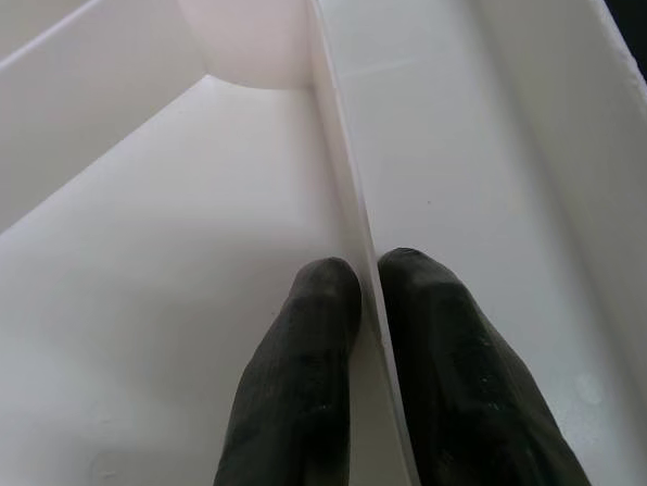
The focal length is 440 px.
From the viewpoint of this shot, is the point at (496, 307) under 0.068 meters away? no
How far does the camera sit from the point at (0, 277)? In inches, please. 4 inches
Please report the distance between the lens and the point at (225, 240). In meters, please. 0.11 meters
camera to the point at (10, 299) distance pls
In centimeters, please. 11 centimeters
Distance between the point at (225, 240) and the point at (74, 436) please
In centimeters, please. 5 centimeters
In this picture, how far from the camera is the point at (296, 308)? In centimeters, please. 8 centimeters
